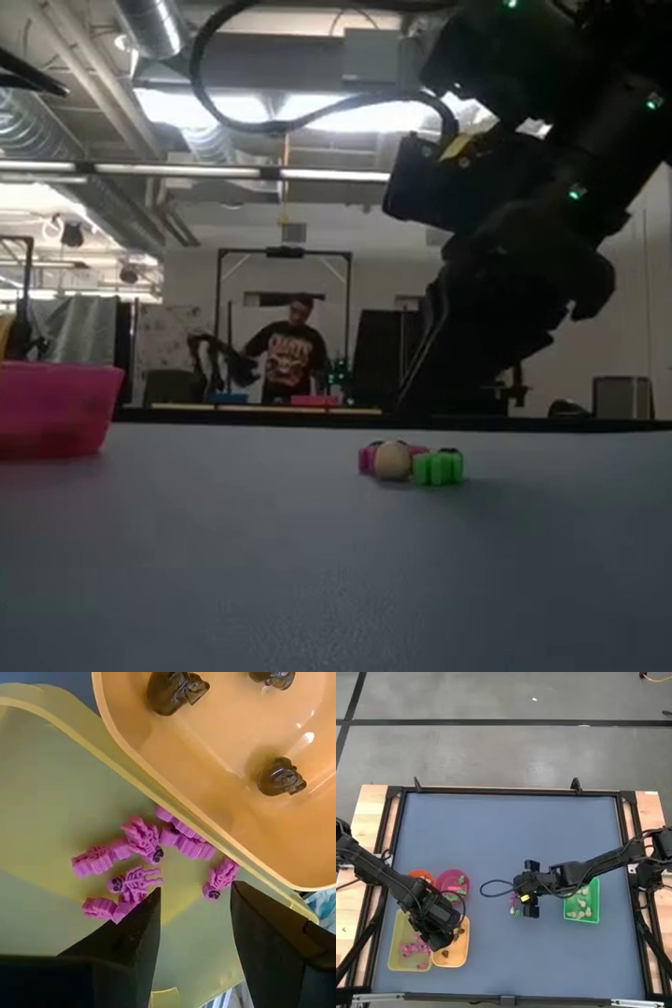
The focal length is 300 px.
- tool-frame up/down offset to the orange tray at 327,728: 5.8 centimeters up
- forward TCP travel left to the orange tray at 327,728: 7.3 centimeters
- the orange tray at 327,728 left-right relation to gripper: Right
